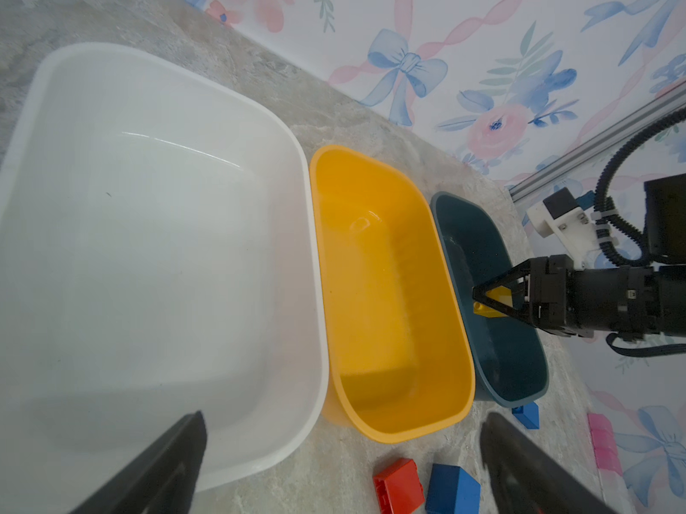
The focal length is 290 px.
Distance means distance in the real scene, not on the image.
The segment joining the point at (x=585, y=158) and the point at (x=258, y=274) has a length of 80 cm.
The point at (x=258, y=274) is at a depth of 25 cm.
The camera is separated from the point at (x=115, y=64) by 19 cm.
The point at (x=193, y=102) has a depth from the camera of 23 cm.
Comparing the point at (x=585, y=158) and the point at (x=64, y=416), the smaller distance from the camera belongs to the point at (x=64, y=416).
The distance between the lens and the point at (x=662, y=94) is 58 cm.
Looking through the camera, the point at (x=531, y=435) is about 40 cm away.
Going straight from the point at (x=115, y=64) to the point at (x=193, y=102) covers 5 cm.
